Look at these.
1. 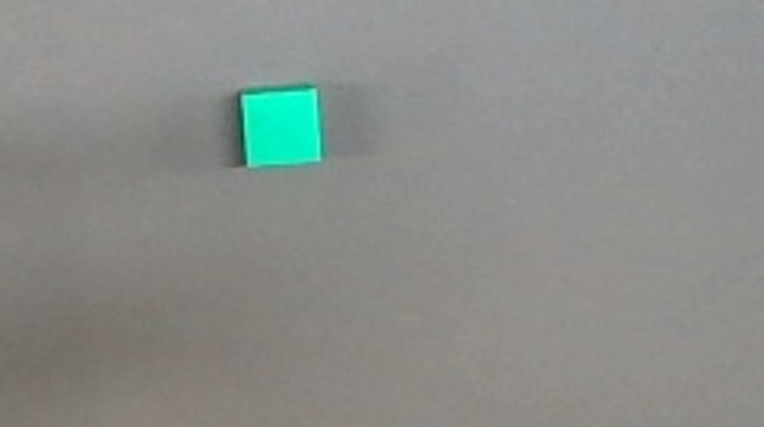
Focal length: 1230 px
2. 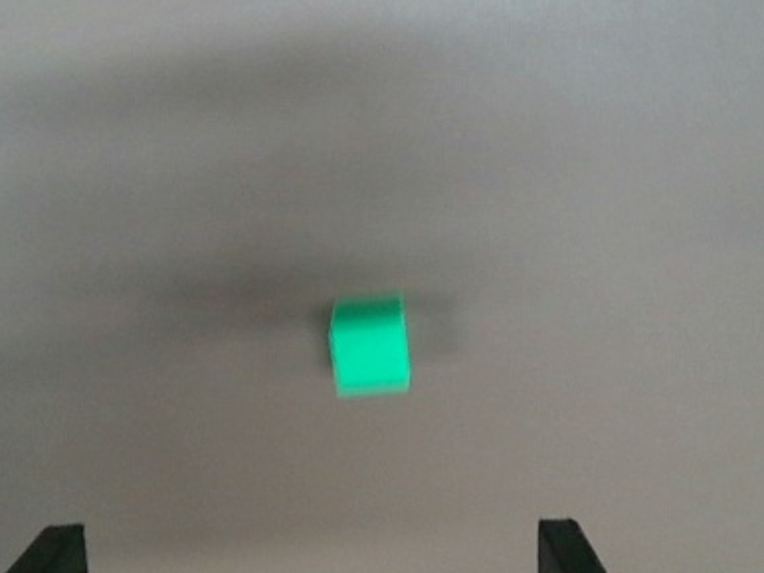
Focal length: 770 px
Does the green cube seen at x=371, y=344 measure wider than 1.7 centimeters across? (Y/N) Y
